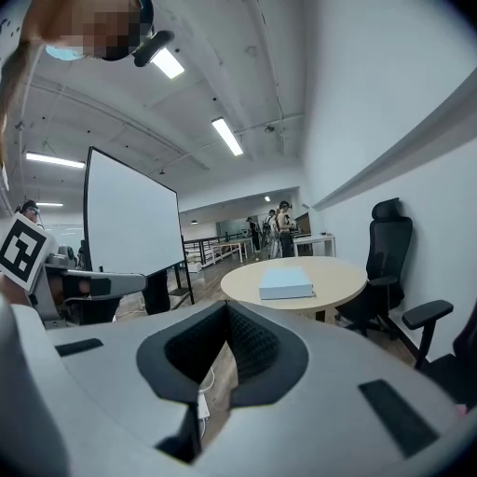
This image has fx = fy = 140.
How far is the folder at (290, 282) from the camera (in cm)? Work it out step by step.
Physical size ~ 24.6 cm
Edge pixels: (259, 284), (312, 281)
Size in pixels = sqrt((312 - 259)**2 + (284 - 281)**2) = 53 px
Distance = focal length * physical size / size in pixels = 140 * 24.6 / 53 = 65.0 cm
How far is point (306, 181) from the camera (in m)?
3.209
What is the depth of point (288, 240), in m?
2.825
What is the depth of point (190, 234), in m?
5.996
